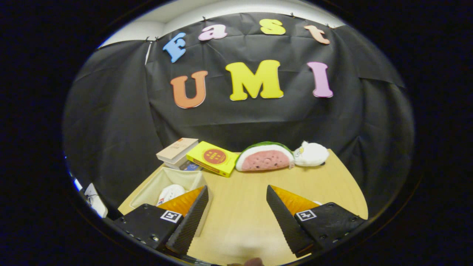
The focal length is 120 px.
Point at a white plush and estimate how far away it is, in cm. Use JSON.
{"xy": [311, 154], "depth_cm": 50.1}
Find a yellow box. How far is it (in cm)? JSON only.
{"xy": [214, 158], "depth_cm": 60.9}
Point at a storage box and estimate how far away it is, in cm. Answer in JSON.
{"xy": [168, 176], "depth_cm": 41.4}
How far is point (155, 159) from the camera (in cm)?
87.9
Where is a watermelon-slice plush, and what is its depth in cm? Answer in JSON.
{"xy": [266, 155], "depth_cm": 54.7}
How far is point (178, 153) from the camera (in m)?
0.59
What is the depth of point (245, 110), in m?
0.80
